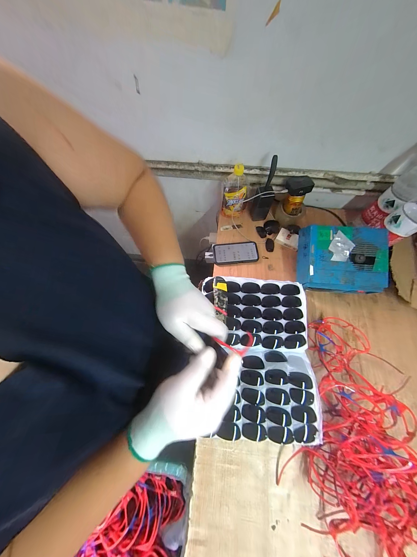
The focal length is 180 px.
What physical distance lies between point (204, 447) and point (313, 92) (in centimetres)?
92.1

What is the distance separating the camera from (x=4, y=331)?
13.8cm

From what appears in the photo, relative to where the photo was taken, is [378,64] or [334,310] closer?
[378,64]

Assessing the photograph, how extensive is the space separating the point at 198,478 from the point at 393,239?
89.3cm

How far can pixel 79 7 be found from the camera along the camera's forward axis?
0.362 metres

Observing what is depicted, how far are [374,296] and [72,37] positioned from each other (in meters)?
1.062

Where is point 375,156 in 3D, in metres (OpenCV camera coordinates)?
(0.556, -0.407, 0.605)

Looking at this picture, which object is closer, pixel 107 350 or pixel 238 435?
pixel 107 350

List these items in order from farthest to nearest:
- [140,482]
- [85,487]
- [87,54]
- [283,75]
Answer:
1. [140,482]
2. [87,54]
3. [283,75]
4. [85,487]

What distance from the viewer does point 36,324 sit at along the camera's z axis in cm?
15.6

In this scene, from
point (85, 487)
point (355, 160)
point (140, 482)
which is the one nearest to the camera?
point (85, 487)

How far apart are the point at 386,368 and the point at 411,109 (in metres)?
0.712

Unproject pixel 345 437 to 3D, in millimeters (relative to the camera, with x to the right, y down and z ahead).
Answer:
(326, 377, 431)

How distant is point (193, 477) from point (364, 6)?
0.957m

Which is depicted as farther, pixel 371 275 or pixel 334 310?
pixel 334 310

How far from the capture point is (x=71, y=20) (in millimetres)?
376

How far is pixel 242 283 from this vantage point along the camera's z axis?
530 mm

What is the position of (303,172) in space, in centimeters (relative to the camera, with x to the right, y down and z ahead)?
(32.5, -36.2, 62.0)

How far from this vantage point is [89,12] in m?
0.367

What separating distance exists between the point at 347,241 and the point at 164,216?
21.88 inches

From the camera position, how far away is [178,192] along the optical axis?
76.0cm

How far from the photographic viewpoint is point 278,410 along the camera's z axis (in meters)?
0.433

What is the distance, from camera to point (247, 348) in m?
0.488
